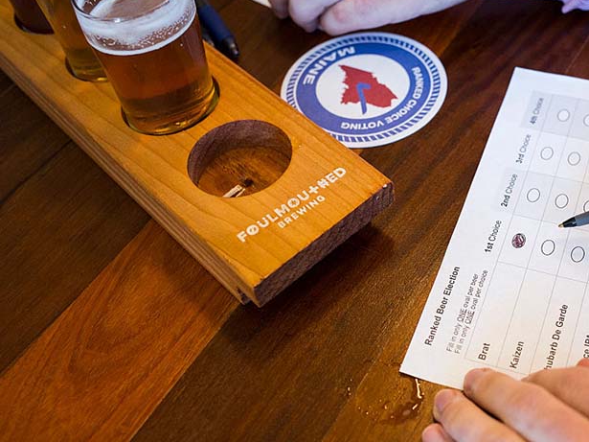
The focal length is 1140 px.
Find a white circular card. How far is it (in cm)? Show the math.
Location: (368, 86)
Edges: (282, 90), (446, 86)
Span in pixels = √((446 - 282)² + (90 - 86)²) = 164 px
Physical span ≈ 9.8 cm
Depth = focal length · physical span / span in pixels = 1140 · 9.8 / 164 = 68.1 cm
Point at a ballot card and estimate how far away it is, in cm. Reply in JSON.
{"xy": [522, 241], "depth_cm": 58.8}
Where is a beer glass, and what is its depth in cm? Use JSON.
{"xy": [147, 39], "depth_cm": 57.7}
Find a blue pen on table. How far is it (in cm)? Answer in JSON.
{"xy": [210, 15], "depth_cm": 69.9}
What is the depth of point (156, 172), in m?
0.593
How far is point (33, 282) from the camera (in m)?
0.592
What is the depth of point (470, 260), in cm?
58.2
